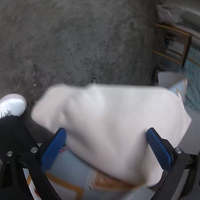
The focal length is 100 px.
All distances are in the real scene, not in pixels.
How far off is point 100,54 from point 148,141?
1.701 ft

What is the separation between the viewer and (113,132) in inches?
4.16

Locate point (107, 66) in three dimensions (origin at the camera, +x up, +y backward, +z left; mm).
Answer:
(211, -617, -48)

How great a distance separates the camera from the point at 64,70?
16.75 inches

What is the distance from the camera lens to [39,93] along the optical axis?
1.273ft

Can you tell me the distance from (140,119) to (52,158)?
0.106 m

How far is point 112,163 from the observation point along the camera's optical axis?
0.100 m

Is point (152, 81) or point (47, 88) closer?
point (47, 88)

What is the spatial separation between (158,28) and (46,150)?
52.51 inches

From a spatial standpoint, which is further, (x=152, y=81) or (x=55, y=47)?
(x=152, y=81)

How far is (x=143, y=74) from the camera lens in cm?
107.9

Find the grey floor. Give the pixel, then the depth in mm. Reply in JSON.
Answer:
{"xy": [72, 40], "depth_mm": 371}

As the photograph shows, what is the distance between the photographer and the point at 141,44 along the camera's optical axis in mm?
737

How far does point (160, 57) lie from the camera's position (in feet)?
4.094

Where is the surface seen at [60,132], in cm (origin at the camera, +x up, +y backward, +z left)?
(-3.5, -10.1, 4.4)

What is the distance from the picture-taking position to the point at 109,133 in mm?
105

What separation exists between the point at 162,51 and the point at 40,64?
1606mm
